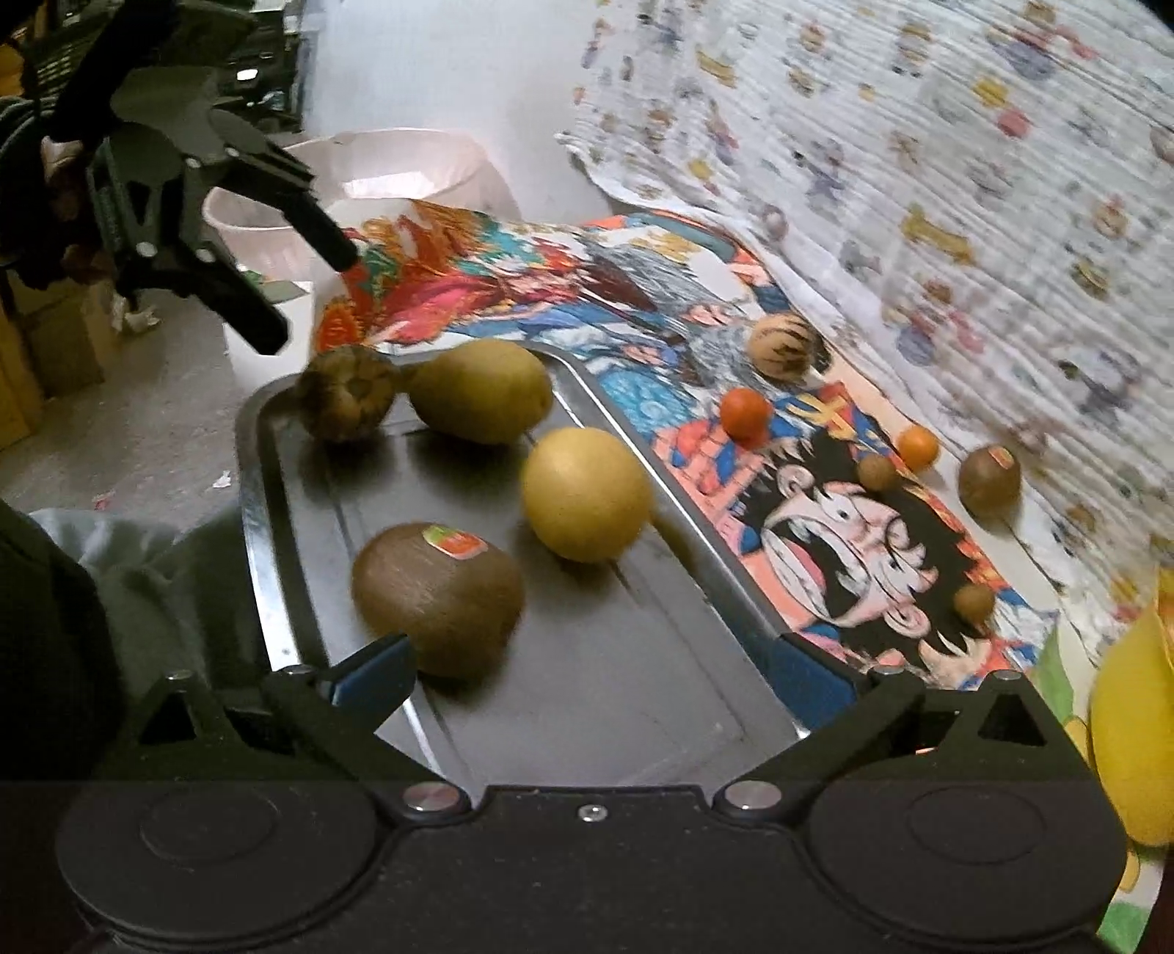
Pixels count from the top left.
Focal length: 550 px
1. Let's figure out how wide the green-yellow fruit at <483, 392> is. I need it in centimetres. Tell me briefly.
Roughly 6.6 centimeters.
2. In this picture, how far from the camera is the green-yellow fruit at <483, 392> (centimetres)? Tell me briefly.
About 25.3 centimeters from the camera.
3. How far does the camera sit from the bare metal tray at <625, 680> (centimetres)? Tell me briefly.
About 22.0 centimeters.
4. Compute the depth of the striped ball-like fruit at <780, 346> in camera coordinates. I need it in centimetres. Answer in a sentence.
It's about 37.1 centimeters away.
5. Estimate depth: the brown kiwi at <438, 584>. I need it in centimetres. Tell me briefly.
Around 17.7 centimeters.
